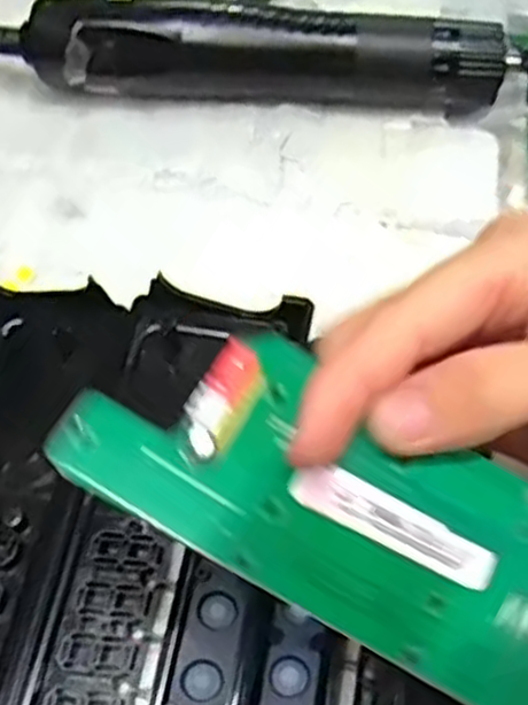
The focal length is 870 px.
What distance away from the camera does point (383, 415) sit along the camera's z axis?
0.202 metres

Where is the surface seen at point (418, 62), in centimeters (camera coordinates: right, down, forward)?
(6.4, -11.9, 36.9)

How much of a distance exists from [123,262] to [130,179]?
0.042 metres

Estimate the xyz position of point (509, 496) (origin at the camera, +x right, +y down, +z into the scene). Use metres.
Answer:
(0.059, 0.035, 0.205)

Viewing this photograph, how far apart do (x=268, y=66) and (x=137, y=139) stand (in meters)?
0.063

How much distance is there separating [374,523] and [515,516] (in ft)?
0.116

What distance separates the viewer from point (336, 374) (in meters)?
0.194

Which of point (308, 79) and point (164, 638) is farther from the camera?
point (308, 79)

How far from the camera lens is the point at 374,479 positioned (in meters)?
0.202

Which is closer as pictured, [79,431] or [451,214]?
[79,431]

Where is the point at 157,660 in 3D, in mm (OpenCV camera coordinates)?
(-33, 94, 261)

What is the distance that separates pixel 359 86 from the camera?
37.8 centimetres

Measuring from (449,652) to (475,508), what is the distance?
3.5cm

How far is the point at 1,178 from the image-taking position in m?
0.372

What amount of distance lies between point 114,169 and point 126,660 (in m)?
0.206

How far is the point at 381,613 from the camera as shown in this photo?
0.190 m

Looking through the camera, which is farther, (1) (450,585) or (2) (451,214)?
(2) (451,214)

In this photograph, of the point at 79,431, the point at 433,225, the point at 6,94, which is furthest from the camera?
the point at 6,94

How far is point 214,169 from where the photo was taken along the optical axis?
374 millimetres

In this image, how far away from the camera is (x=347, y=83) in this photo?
0.377 metres

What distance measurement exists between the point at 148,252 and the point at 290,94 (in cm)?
9.6

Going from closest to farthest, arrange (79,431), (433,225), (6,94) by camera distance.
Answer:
(79,431) → (433,225) → (6,94)

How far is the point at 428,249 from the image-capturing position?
1.154 feet
